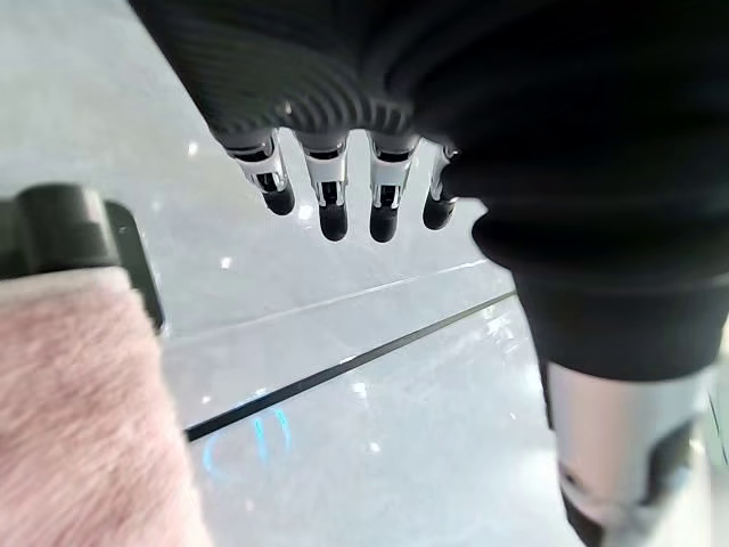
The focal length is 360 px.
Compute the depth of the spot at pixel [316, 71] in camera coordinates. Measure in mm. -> 58 mm
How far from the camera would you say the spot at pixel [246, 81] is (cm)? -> 6.6 cm
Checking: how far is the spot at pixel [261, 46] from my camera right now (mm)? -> 56 mm
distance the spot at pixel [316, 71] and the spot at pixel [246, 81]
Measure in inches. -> 0.7 in
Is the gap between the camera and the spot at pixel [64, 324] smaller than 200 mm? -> yes
